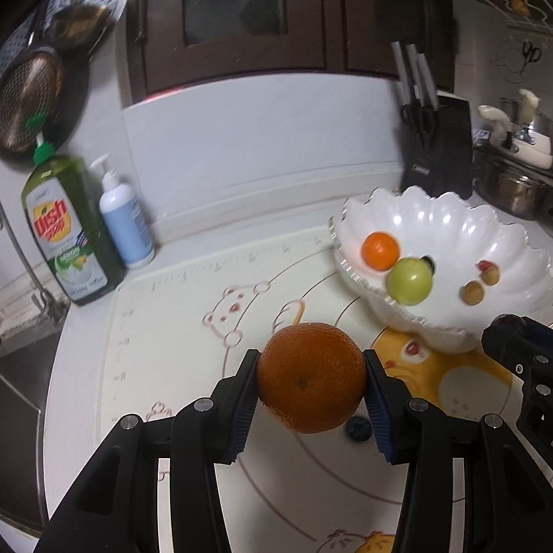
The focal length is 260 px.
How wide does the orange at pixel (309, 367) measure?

Roughly 4.3 centimeters.

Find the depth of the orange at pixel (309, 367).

9.4 centimeters from the camera.

